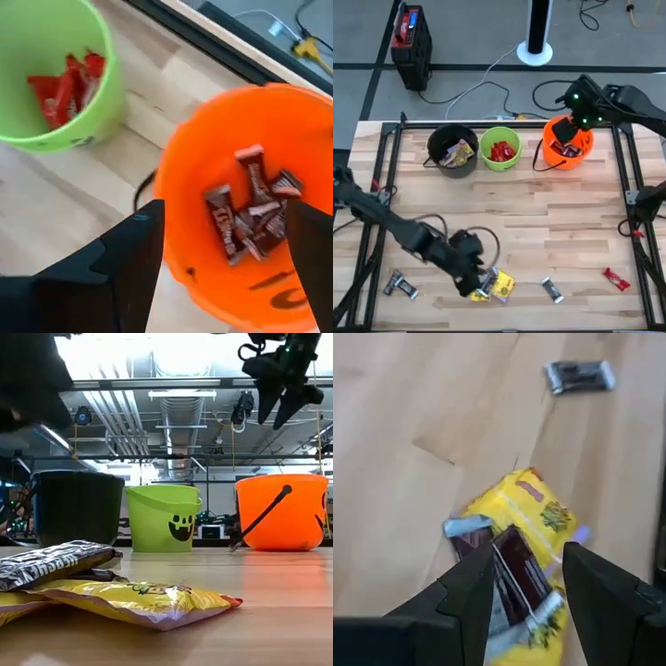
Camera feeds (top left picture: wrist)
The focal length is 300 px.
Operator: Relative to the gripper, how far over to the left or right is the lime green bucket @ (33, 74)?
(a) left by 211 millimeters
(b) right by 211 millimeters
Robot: (a) left by 211 millimeters
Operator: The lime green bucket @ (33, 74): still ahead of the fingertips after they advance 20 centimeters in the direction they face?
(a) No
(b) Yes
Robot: (b) Yes
